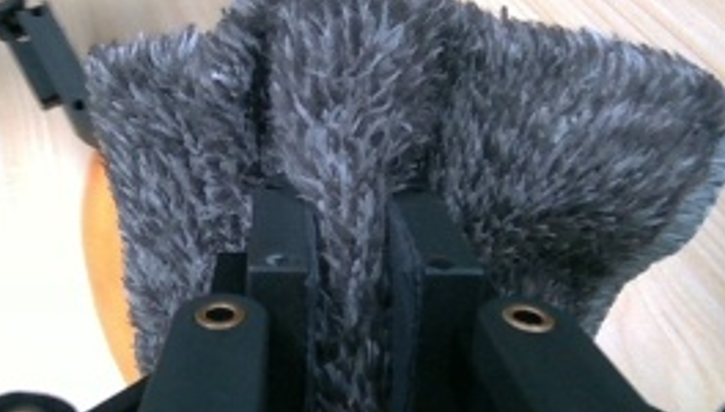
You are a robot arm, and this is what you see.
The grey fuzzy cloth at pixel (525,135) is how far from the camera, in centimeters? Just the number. 9.2
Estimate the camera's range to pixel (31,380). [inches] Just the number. 8.2
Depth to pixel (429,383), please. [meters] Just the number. 0.079
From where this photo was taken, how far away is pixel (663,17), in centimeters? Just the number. 33.3
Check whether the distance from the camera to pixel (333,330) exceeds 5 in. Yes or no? no
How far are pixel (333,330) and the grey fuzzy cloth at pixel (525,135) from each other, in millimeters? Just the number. 40
